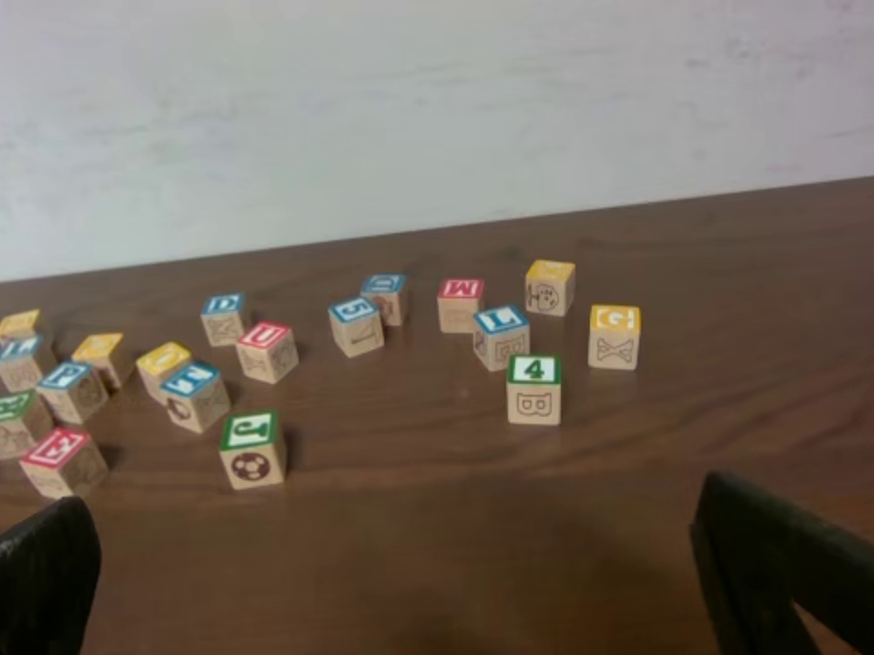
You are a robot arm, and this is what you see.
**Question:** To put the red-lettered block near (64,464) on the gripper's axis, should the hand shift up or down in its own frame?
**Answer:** You'd move down.

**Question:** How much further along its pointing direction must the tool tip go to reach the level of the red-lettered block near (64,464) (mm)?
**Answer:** Roughly 195 mm.

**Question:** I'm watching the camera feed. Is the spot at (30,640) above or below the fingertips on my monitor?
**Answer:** In the picture, the spot at (30,640) is below the fingertips.

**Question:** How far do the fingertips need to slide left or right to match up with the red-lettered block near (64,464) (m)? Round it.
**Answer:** Estimate: 0.18 m to the left.

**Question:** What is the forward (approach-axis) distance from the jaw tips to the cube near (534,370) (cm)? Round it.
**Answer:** Approximately 23 cm.

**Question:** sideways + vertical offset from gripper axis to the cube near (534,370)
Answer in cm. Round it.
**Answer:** Shift 9 cm to the right and 10 cm down.

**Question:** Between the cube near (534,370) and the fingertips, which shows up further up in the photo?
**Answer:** In the photo, the cube near (534,370) appears further up.

